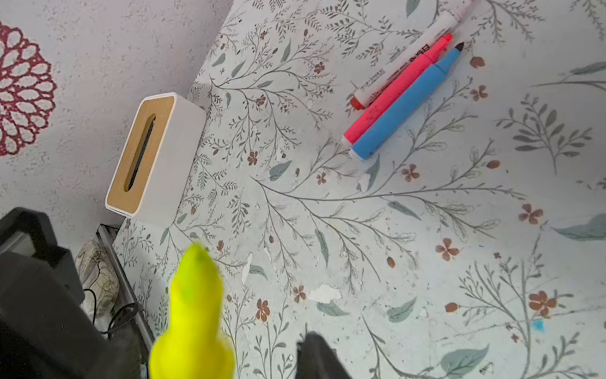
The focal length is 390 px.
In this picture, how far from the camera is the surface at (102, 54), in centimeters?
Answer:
roughly 57.9 cm
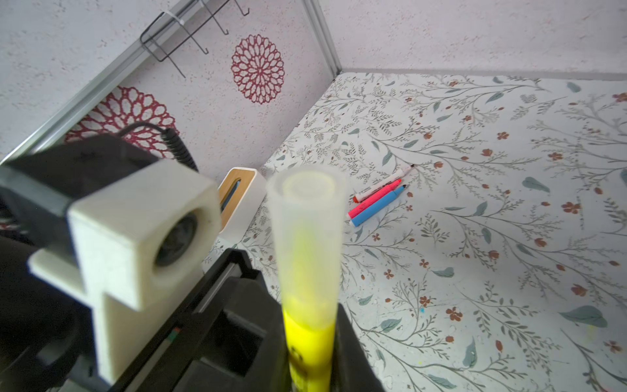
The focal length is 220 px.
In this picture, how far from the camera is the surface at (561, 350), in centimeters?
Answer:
roughly 23.1 cm
